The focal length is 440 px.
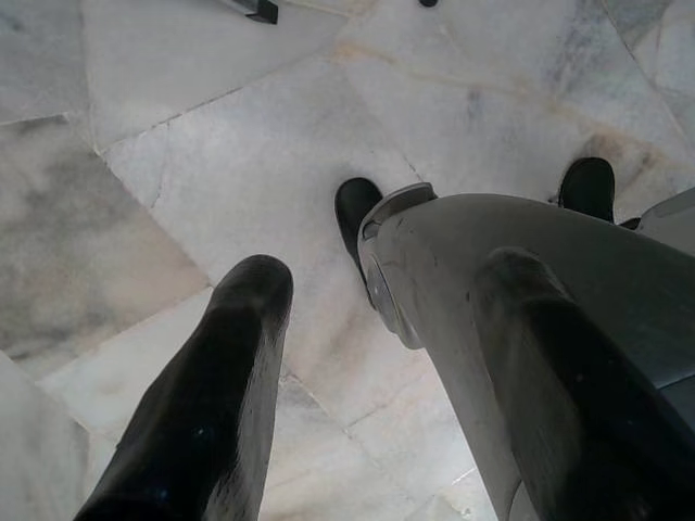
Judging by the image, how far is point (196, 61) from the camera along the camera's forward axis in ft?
1.734

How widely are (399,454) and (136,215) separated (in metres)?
0.504

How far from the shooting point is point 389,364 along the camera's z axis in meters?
0.616

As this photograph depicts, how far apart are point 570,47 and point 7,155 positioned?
732mm

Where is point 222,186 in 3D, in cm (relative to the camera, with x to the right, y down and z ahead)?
(-16.7, -9.9, 56.2)

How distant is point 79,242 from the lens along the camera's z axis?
22.17 inches

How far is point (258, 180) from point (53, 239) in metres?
0.281

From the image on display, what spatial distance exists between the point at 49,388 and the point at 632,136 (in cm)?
87.5

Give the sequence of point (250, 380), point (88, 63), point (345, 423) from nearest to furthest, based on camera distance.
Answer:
point (250, 380) → point (88, 63) → point (345, 423)

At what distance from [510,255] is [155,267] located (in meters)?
0.562

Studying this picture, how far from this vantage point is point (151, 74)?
528 millimetres

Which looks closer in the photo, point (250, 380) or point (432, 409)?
point (250, 380)

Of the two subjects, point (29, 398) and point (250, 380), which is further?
point (29, 398)

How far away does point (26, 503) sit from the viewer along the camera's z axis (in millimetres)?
631

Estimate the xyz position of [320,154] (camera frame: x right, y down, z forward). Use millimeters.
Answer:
(-39, -140, 564)

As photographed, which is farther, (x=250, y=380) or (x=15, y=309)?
(x=15, y=309)

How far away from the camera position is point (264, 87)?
54.2 centimetres

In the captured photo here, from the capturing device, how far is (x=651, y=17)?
55.1 cm

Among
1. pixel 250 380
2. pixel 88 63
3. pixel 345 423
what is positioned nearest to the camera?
pixel 250 380

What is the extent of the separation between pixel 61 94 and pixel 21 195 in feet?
0.460

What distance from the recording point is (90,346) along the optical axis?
0.590m

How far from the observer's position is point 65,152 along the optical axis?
541 mm

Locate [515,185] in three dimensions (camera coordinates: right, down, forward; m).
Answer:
(0.223, -0.105, 0.586)
